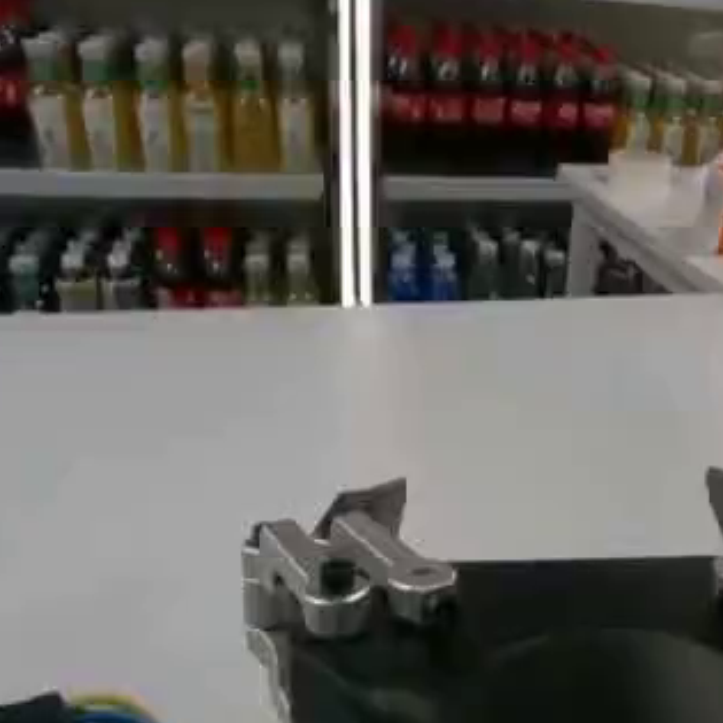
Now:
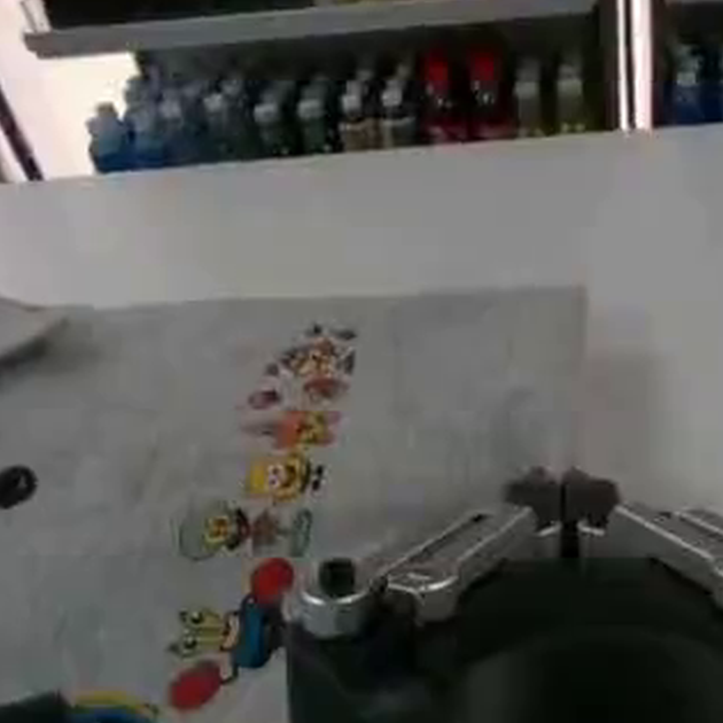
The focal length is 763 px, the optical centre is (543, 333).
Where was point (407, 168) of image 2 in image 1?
[147, 328]
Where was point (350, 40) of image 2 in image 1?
[75, 203]
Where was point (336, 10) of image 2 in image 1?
[63, 175]
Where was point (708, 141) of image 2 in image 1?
[395, 316]
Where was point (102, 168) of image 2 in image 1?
out of view
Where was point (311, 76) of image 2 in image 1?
[26, 233]
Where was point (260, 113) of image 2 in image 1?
out of view
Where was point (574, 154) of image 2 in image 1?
[292, 323]
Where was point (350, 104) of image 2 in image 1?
[70, 262]
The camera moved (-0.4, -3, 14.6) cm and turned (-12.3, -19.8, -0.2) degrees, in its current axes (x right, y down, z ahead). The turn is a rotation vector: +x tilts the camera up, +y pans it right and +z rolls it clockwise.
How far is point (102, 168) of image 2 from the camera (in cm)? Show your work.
Match in image 1: out of view, so can't triangulate
Depth: about 128.0 cm
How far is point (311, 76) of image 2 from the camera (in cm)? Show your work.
Match in image 1: (26, 233)
Lens distortion: too large to triangulate
Depth: about 136.7 cm
